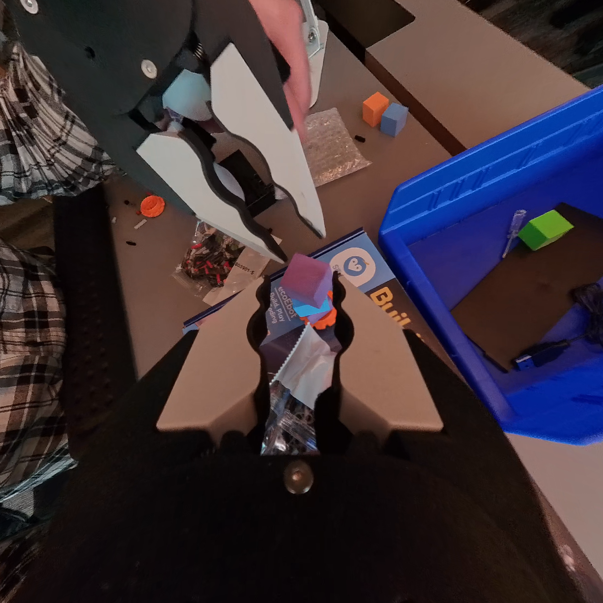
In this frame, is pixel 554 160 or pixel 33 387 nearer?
pixel 554 160

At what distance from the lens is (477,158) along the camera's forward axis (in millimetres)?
220

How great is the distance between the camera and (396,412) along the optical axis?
65mm

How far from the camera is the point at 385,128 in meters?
0.357

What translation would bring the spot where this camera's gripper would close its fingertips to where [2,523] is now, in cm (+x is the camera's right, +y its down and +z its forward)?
(-59.0, 45.2, 34.6)

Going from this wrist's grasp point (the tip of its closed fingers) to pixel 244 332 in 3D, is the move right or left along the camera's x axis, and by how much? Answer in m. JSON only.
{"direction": "left", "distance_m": 0.021}

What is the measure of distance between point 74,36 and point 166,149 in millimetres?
46

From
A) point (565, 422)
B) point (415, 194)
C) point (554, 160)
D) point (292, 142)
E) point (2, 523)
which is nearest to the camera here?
point (292, 142)

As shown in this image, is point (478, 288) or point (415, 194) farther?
point (478, 288)

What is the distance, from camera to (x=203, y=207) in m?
0.148

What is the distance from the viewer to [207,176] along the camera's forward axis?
138 millimetres

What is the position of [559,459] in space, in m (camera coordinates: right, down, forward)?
(0.224, 0.137, 0.220)

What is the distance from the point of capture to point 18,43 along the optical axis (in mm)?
255

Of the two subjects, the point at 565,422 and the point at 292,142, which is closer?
the point at 292,142

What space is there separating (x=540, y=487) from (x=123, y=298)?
0.527 metres

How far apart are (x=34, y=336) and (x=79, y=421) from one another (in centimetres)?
11.9

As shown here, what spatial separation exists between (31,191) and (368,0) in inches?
25.59

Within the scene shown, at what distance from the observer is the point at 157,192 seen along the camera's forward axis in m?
0.143

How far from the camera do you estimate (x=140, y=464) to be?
2.14 inches

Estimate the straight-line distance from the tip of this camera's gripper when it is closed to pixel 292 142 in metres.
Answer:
0.071

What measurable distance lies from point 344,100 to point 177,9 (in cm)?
38.4

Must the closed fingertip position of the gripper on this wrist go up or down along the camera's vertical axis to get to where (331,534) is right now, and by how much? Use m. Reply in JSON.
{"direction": "down", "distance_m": 0.054}

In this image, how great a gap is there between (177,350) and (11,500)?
36.67 inches

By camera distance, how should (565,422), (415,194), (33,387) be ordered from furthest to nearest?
1. (33,387)
2. (415,194)
3. (565,422)

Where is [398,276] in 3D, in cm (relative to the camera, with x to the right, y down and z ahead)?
(10.4, -2.6, 27.1)

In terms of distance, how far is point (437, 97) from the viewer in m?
0.363

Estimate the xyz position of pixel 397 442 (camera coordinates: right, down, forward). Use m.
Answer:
(0.024, 0.035, 0.062)
